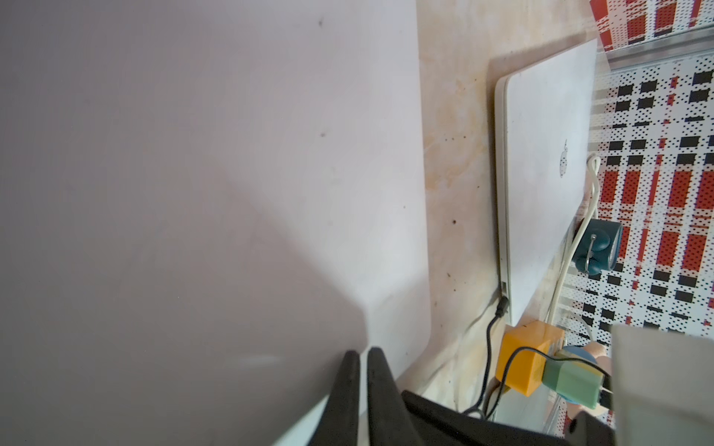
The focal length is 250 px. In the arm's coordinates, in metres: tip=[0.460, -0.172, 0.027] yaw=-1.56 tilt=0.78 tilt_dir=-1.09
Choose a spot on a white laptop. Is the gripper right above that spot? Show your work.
White laptop: at (544, 96)
Going straight down, the gripper lands at: (359, 362)
Error right in the image: about 0.200 m
Error up in the image: about 0.127 m
Image right, in the arm's axes = (cos(yaw), sin(yaw)) = (cos(-1.56), sin(-1.56)) = (0.011, -1.000)
Image up, in the arm's axes = (-sin(yaw), cos(yaw)) = (1.000, 0.011)
Move = error right * image right + error up * image up = 0.200 * (0.011, -1.000) + 0.127 * (1.000, 0.011) = (0.129, -0.199) m
Goal = tip + move = (0.460, -0.172) + (0.129, -0.199) = (0.589, -0.371) m
Distance to move = sqrt(0.129^2 + (-0.199)^2) = 0.237 m
Lined up (within 0.02 m)? 0.237 >= 0.02, so no
